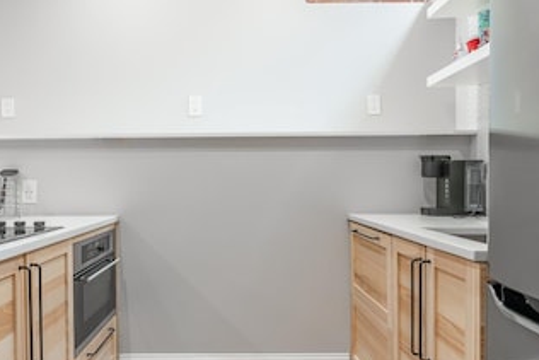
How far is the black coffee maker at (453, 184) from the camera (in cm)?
238.7
